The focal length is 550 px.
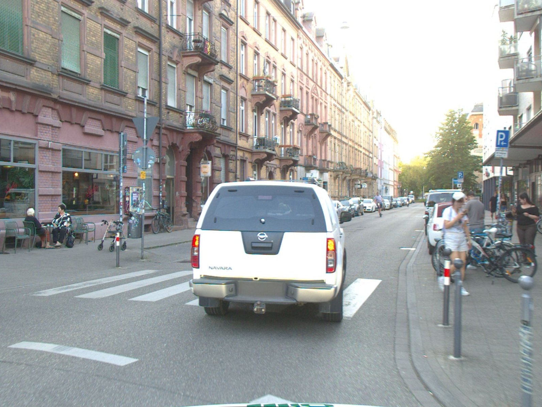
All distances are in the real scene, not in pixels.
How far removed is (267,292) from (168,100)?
19.6 m

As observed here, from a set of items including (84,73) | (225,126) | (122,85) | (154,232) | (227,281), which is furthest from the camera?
(225,126)

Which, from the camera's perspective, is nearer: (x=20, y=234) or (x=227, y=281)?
(x=227, y=281)

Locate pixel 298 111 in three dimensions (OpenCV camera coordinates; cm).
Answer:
(214, -693, 4311)

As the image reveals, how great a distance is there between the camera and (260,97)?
117ft

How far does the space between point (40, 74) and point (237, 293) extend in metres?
13.2

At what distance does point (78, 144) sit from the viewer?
1848 centimetres

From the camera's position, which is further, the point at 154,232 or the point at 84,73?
the point at 154,232

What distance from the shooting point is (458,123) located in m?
71.5

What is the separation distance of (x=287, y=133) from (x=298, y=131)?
357 cm

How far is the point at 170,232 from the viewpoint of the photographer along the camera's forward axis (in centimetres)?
2334

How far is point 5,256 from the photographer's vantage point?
14002 millimetres

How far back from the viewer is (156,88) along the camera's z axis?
23664 millimetres

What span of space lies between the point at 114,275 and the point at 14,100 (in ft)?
23.0

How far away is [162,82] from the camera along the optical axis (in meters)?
23.8

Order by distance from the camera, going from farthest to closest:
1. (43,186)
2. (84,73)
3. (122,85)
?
(122,85) > (84,73) > (43,186)

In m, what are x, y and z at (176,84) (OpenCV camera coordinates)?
(-4.44, -5.28, 25.51)

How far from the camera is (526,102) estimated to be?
93.8 feet

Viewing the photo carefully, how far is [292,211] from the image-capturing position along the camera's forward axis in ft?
25.1

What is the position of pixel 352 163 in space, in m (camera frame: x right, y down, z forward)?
(11.43, -5.35, 76.72)

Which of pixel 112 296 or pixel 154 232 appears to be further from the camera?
pixel 154 232

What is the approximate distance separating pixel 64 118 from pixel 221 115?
13.6 meters

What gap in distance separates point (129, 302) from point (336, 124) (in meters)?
57.6
